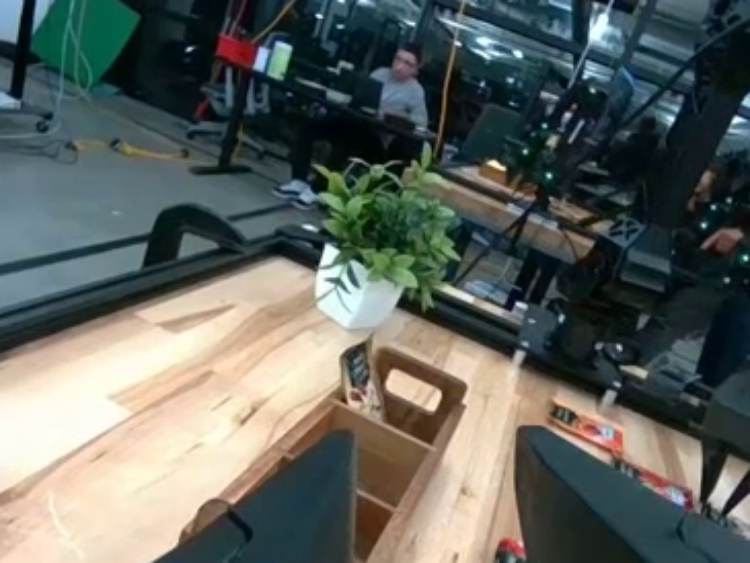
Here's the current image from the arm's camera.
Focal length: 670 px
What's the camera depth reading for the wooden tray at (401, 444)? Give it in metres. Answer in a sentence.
From the viewpoint of this photo, the wooden tray is 0.399 m away.
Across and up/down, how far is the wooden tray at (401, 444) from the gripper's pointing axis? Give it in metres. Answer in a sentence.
The gripper should go 0.002 m to the right and 0.135 m down.
